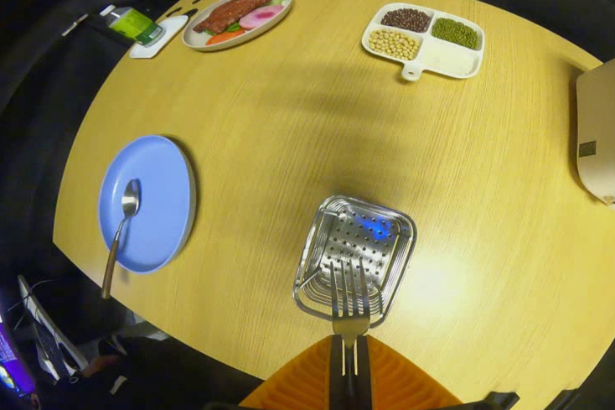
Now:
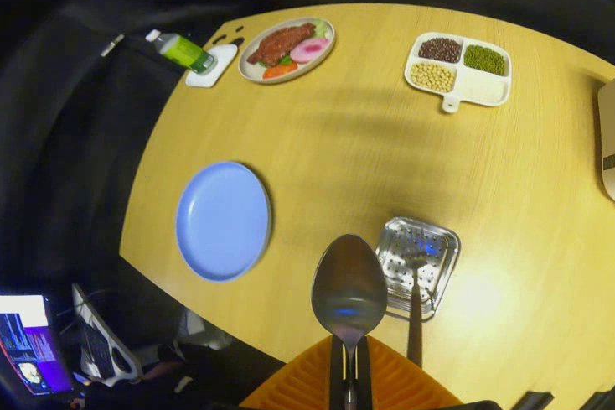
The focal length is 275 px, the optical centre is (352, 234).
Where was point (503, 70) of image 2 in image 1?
[475, 44]
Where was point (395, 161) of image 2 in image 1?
[340, 133]
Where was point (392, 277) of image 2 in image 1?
[333, 267]
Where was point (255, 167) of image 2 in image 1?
[181, 140]
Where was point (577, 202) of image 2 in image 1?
[547, 189]
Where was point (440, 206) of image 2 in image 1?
[391, 186]
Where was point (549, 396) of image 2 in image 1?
[514, 395]
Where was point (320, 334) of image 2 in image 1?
[255, 332]
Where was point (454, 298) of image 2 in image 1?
[407, 291]
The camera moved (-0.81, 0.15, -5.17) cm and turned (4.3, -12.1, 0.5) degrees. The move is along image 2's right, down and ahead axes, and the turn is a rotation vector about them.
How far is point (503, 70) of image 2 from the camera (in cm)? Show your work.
Same point in image 1: (475, 44)
Lens distortion: too large to triangulate
Depth ≈ 28.9 cm
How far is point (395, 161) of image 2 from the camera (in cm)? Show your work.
Same point in image 1: (340, 133)
Lens distortion: too large to triangulate
Depth ≈ 34.6 cm
